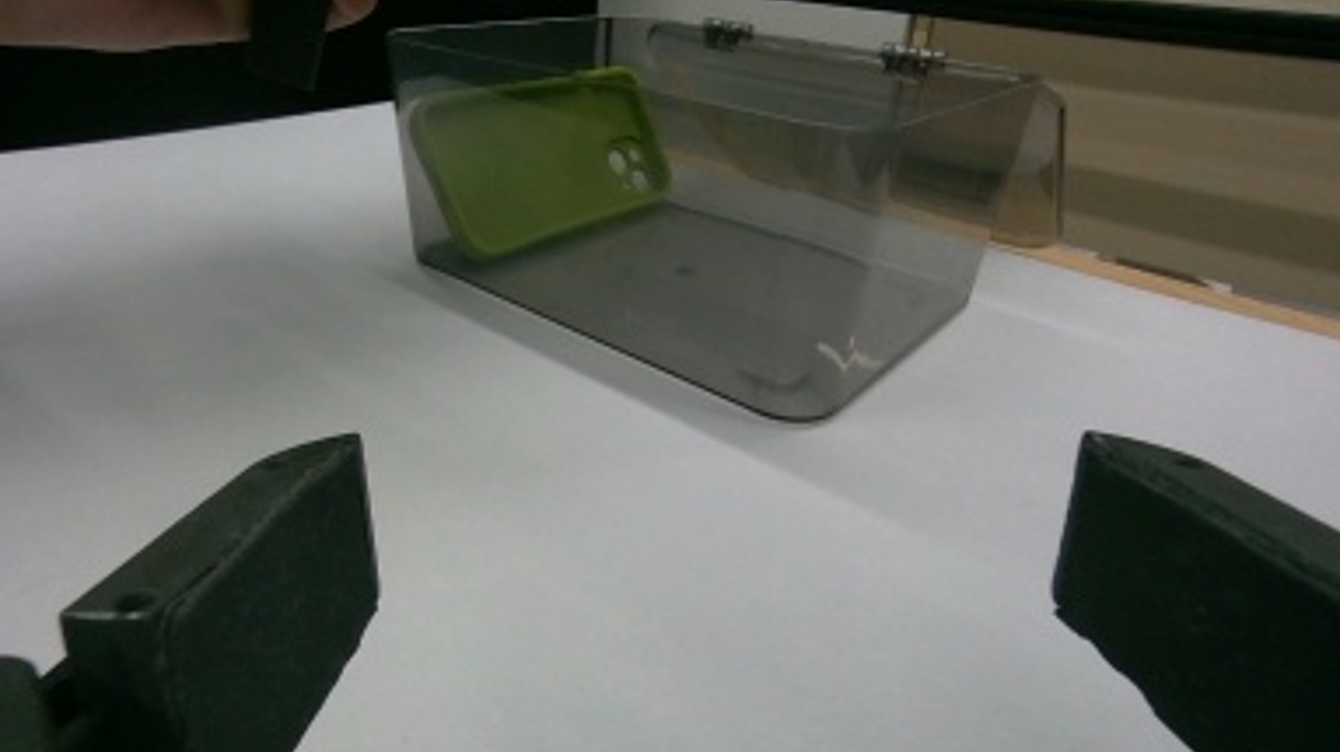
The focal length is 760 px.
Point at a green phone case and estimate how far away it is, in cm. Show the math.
Location: (540, 152)
Edges: (517, 87), (566, 233)
Apparent size = √((566 − 517)² + (233 − 87)²) = 154 px
True size ≈ 5.4 cm
Distance = focal length × true size / apparent size = 760 × 5.4 / 154 = 26.6 cm
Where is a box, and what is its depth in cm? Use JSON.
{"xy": [715, 187], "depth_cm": 23.4}
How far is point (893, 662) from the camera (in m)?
0.179
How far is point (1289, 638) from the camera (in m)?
0.065
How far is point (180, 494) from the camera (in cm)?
21.6
